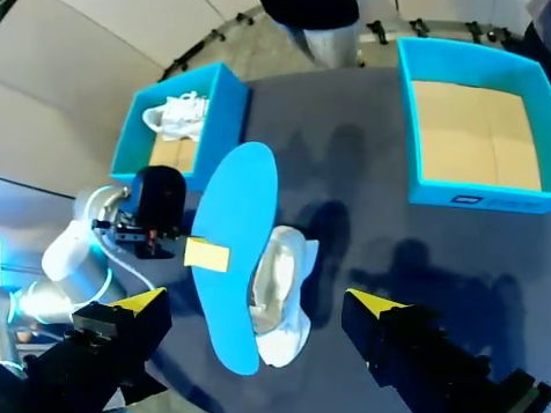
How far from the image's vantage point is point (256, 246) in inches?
7.98

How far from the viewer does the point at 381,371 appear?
7.1cm

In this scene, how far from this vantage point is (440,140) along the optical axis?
16.17 inches

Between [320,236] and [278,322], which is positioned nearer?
[278,322]

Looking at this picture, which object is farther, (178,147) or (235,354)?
(178,147)

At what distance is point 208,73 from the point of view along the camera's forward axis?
0.539m

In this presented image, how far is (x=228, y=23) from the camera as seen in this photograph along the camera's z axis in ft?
6.032

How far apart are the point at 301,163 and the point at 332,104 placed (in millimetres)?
165

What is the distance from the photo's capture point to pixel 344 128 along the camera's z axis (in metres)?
0.509

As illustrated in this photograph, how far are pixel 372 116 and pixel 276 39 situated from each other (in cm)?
167.4

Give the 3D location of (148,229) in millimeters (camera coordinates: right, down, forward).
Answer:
(-137, 25, 238)

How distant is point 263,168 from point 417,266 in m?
0.367

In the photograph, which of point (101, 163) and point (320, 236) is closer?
point (320, 236)

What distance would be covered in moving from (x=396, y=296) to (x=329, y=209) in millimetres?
224

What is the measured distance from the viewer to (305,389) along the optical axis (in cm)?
42.7

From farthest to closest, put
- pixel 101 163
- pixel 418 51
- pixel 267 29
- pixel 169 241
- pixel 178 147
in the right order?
pixel 267 29 → pixel 101 163 → pixel 178 147 → pixel 418 51 → pixel 169 241

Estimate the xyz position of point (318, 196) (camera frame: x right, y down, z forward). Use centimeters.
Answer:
(9.1, -2.2, 50.6)

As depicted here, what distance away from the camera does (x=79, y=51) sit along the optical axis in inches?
45.80

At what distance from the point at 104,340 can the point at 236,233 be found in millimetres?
165

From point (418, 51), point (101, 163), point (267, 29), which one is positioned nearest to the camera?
point (418, 51)

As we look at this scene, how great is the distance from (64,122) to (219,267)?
76.96 inches

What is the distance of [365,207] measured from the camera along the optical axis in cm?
46.3

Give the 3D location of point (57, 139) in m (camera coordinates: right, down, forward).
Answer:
(-1.573, -0.493, 1.188)
